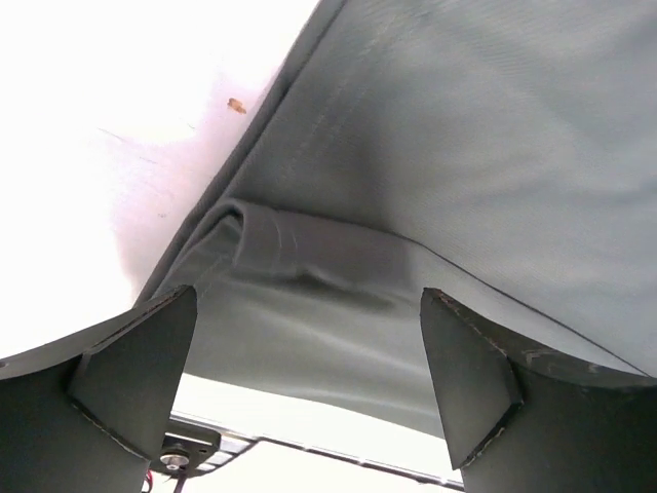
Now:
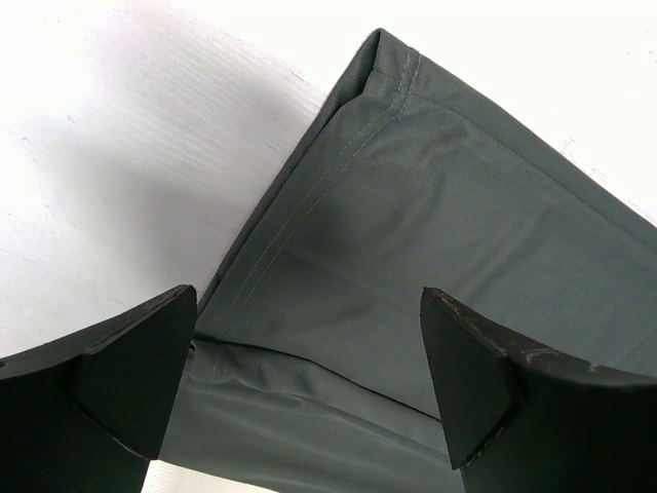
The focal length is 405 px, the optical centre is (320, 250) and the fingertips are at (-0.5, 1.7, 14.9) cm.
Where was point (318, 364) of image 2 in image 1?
[426, 246]
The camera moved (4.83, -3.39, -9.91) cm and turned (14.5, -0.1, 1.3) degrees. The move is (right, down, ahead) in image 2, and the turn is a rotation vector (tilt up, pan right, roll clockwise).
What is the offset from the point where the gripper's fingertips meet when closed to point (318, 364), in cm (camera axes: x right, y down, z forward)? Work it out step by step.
In image 1: (426, 246)
Lens distortion: small
Corrected for the turn = (426, 246) rotated by (-14.5, 0.1, -1.3) degrees = (431, 348)
Shift in x = 431 - 318 = 113 px
Pixels from centre = 431 - 320 = 111 px
Depth = (focal length * move right - pixels from centre * move ahead) / shift = (405 * 4.83 - 111 * (-9.91)) / 113 = (1956.15 - (-1100.01)) / 113 = 3056.16 / 113 = 27.0 cm
Right of the camera = (x - centre x) * depth / focal length = (318 - 320) * 27.0 / 405 = -0.1 cm
Down from the camera = (y - centre y) * depth / focal length = (364 - 250) * 27.0 / 405 = 7.6 cm
Offset = (right, down, depth) - fingertips = (-0.1, 7.6, 27.0) - (-0.5, 1.7, 14.9) = (0.4, 5.9, 12.1) cm
Between the fingers? no
